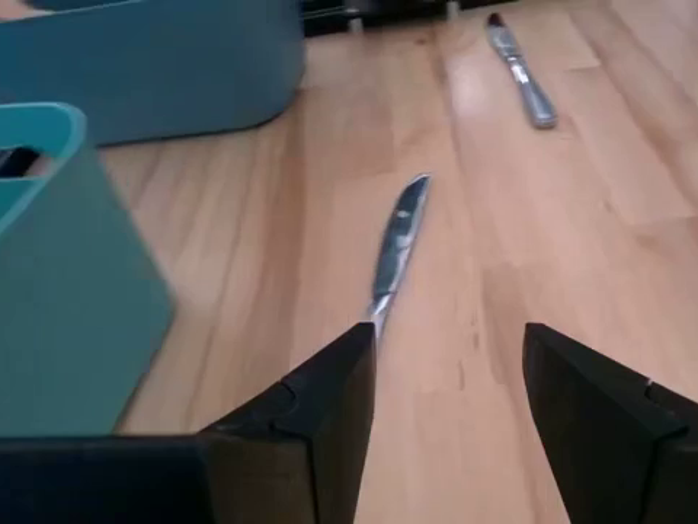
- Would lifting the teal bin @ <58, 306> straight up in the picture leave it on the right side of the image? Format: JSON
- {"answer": "no"}
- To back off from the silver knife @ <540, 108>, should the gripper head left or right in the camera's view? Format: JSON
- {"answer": "left"}
